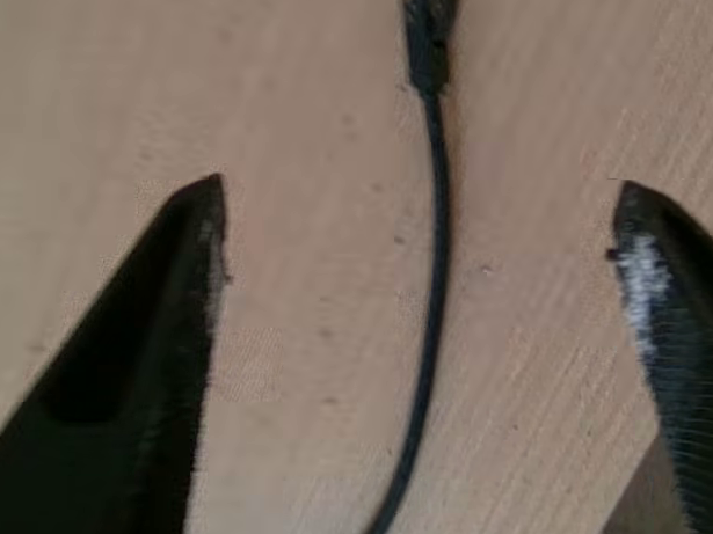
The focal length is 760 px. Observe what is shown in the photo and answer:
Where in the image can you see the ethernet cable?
(435, 249)

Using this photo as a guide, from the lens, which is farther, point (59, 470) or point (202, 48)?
point (202, 48)

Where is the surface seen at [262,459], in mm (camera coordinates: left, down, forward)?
(31, 64, 257)

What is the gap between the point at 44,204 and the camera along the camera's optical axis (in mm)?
255

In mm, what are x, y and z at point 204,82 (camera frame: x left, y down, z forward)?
(47, -58, 235)

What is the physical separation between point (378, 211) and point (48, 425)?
166 mm

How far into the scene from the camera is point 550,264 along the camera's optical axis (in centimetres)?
22.5

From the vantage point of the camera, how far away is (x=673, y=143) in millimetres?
211

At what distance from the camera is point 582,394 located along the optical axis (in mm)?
231

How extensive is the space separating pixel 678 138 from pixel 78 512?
19.3cm

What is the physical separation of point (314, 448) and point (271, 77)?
12.1 cm

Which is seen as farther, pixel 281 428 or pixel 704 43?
pixel 281 428

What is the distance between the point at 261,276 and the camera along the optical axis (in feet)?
0.81

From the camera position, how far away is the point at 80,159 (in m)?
0.25

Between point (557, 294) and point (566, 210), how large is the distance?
2.5 centimetres

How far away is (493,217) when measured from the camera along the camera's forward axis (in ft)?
0.74

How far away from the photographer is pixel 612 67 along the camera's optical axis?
210 millimetres
